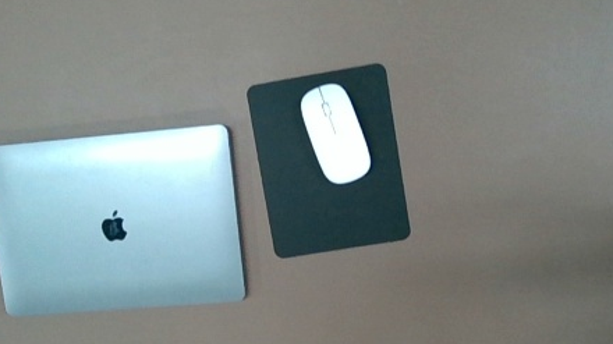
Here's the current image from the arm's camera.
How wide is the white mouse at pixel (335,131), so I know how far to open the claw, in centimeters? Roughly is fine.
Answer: 6
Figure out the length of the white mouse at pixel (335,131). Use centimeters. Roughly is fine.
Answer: 11
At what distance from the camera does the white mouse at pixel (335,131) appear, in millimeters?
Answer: 609
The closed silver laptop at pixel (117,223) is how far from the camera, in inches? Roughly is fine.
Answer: 26
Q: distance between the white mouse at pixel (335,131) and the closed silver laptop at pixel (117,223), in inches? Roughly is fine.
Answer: 11
